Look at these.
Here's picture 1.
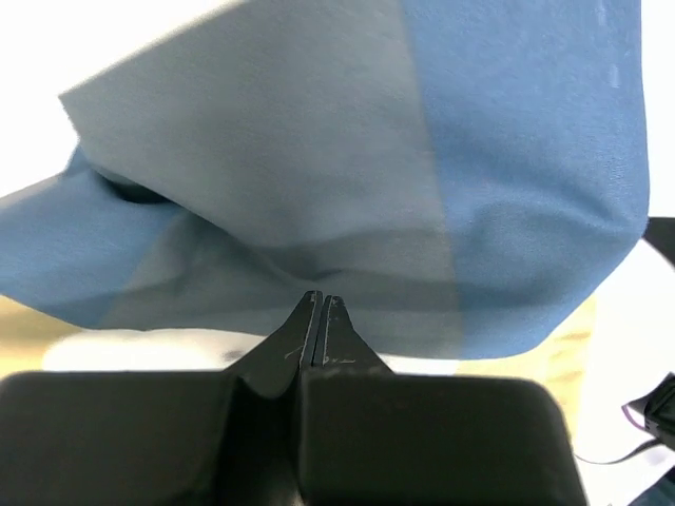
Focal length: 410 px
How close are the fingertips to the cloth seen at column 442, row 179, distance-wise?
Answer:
Straight-line range from the fingertips to the cloth seen at column 442, row 179: 8 centimeters.
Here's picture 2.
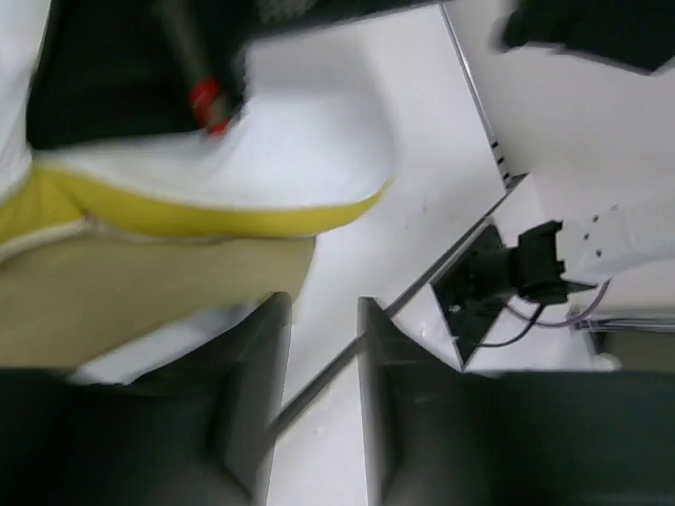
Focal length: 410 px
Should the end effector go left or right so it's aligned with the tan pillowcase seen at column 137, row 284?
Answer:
For alignment with the tan pillowcase seen at column 137, row 284, the direction of travel is left.
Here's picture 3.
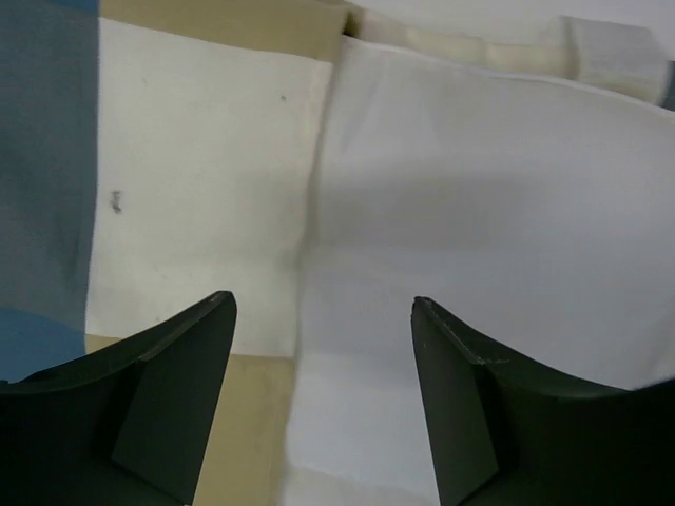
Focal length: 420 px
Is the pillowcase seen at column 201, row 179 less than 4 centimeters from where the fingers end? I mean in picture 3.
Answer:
nope
